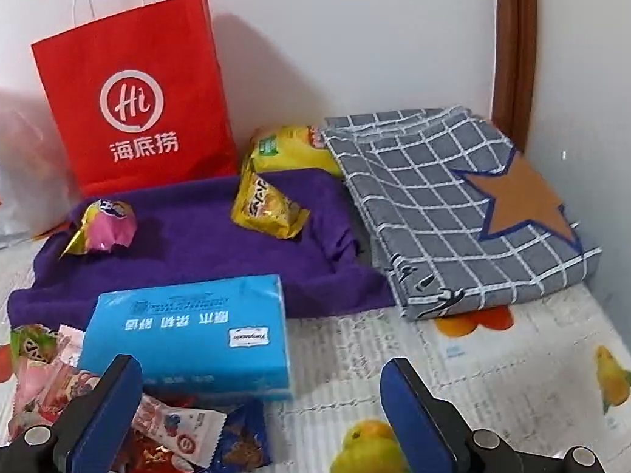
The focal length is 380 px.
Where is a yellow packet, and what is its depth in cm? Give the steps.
Location: (261, 207)
Edges: (238, 190), (295, 235)
Size in the image = √((295 − 238)² + (235 − 190)²) = 73 px
Physical size ≈ 8.3 cm
Depth = focal length × physical size ÷ size in the image = 380 × 8.3 ÷ 73 = 43.2 cm
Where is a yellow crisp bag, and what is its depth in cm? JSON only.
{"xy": [288, 146], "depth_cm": 49.7}
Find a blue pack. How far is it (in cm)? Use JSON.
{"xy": [211, 341], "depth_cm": 24.5}
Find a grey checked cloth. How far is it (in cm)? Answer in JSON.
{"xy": [423, 218], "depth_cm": 36.6}
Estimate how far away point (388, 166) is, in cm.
44.7
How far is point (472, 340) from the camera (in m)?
0.279
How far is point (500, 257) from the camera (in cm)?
32.1
